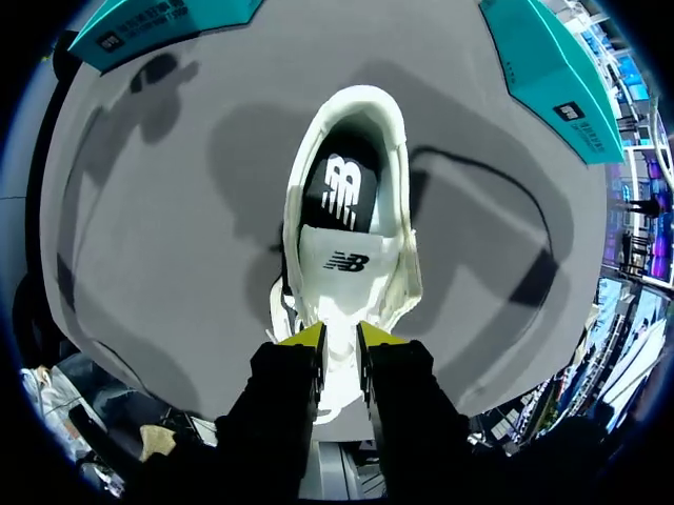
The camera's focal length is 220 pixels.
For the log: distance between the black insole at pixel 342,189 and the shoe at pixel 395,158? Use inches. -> 2.3
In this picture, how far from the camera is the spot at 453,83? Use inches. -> 8.5
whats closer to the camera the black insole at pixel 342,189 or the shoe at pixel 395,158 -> shoe
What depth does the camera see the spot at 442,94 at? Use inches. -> 8.5
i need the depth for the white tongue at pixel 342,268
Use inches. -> 5.0
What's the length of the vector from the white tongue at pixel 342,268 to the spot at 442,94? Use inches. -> 10.1
